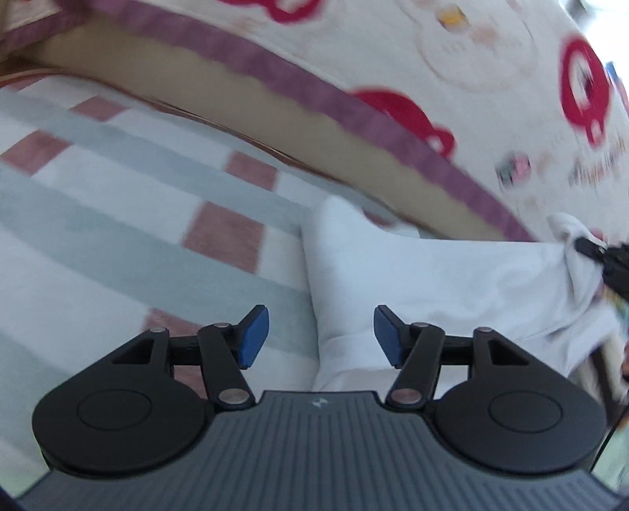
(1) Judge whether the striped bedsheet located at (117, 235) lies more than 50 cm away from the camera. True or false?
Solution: false
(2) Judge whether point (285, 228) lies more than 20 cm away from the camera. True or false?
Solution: true
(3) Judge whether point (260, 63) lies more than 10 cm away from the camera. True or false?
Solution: true
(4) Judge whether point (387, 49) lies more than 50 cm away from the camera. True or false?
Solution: false
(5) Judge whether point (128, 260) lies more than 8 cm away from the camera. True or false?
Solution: true
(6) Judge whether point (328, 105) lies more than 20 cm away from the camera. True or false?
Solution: true
